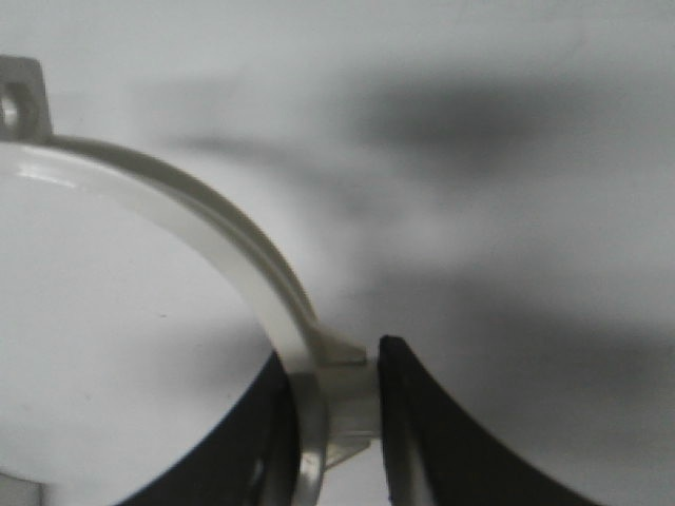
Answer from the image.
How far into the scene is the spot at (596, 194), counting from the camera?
0.159 m
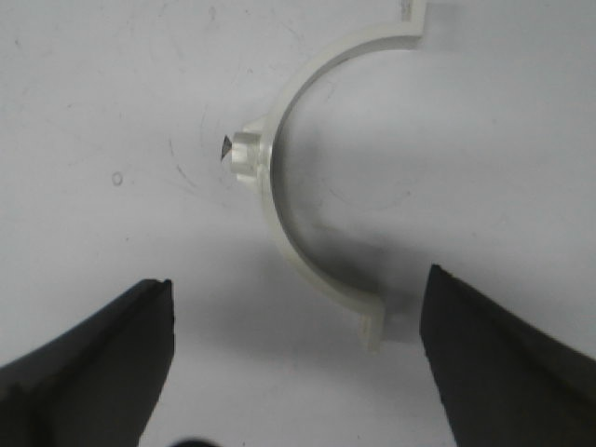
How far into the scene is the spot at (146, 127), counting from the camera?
0.207 m
